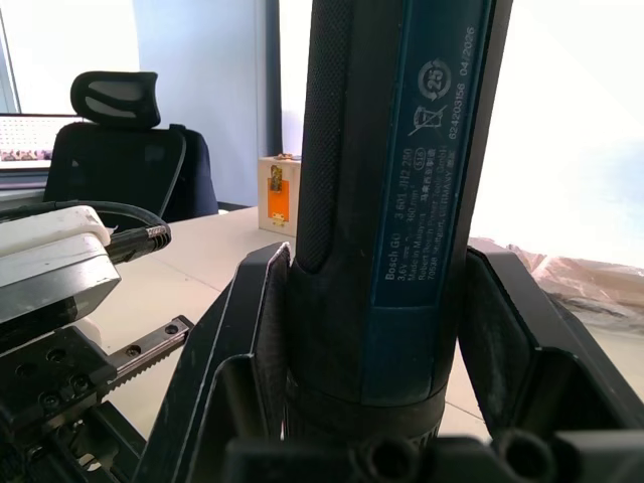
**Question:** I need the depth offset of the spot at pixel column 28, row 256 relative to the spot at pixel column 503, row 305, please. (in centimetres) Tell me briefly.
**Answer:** It's 3.0 cm deeper.

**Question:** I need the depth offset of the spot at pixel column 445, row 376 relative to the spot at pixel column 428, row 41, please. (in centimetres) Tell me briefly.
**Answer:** It's 2.3 cm deeper.

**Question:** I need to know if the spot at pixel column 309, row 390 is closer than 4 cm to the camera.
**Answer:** no

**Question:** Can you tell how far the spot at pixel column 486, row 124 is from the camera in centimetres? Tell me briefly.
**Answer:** Its depth is about 6.7 cm.

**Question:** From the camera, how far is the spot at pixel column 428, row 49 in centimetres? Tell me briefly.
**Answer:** The depth is 6.1 cm.

